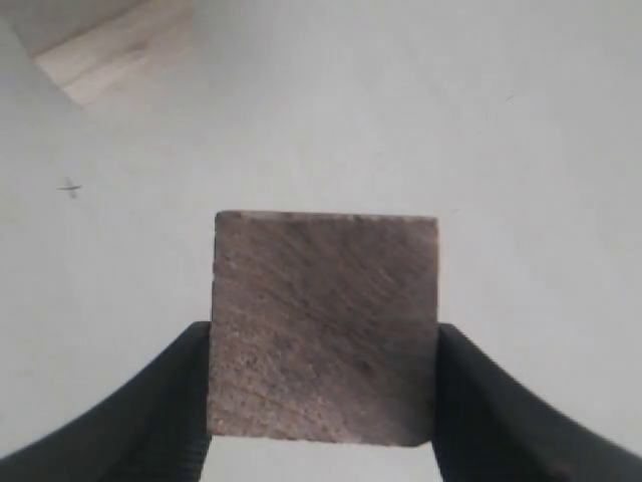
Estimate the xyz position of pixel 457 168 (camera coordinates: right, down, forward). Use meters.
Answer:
(0.071, -0.028, 0.254)

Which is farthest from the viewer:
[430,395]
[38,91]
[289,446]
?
[38,91]

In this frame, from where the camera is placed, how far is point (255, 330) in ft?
0.328

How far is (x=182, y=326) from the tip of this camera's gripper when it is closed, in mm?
133

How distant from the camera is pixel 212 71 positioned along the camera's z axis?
239 millimetres

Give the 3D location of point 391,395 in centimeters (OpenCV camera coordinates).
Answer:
(1.4, 3.5, 10.0)

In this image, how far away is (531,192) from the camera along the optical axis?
0.259 meters

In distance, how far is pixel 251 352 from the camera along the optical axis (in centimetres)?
10.0

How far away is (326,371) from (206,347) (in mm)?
25

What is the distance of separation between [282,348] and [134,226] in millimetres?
158

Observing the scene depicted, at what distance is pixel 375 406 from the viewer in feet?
0.265

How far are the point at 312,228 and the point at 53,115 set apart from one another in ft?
0.603

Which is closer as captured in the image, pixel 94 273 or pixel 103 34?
pixel 103 34

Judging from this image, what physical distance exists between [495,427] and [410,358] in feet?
0.084

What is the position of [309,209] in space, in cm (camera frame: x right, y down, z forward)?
(-0.5, -0.7, 24.4)

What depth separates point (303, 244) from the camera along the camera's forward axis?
0.101m

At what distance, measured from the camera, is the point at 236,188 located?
240 millimetres

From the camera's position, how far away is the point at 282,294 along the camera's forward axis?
100 mm

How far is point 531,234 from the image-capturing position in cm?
25.9

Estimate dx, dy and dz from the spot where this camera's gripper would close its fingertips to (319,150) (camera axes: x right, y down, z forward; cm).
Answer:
(0.0, -6.8, 12.5)

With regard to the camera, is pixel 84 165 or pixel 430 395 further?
pixel 84 165

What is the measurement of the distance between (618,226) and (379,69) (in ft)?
0.498

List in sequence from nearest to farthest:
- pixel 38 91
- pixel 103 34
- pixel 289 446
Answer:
pixel 289 446
pixel 103 34
pixel 38 91

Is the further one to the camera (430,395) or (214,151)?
(214,151)

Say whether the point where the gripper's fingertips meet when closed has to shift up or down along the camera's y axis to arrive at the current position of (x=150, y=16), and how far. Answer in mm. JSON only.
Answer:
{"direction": "up", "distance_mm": 109}

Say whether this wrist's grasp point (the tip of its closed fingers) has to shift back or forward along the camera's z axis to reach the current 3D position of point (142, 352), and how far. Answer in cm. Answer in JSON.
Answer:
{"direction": "forward", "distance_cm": 11.3}

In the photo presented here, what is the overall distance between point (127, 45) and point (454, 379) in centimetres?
17.6
